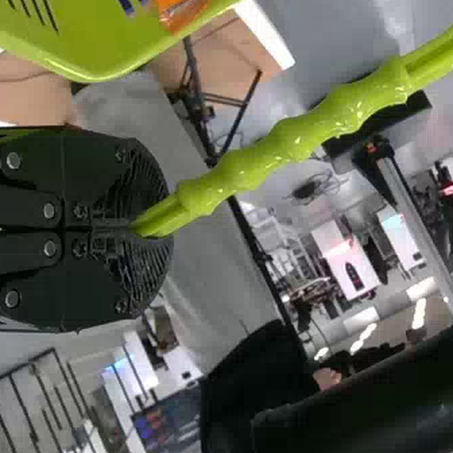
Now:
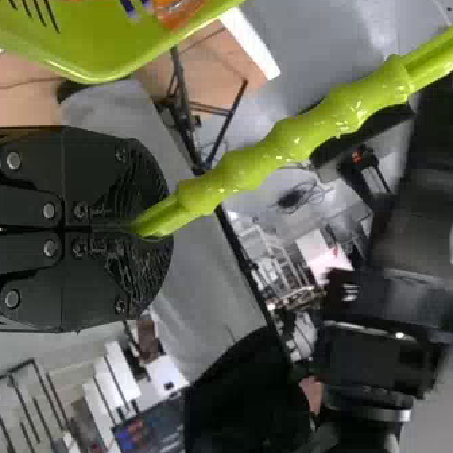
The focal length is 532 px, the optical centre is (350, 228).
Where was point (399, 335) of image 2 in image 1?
moved
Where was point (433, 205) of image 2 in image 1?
moved
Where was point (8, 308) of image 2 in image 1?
on the gripper
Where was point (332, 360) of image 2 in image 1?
moved
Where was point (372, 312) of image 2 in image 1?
moved
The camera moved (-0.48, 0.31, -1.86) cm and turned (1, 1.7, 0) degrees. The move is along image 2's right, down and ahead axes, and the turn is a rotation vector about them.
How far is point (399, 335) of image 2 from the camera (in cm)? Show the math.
Same point in image 1: it moved, so can't triangulate
Depth ≈ 32.0 cm
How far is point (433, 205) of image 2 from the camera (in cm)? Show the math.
Same point in image 1: it moved, so can't triangulate
Depth ≈ 30.3 cm
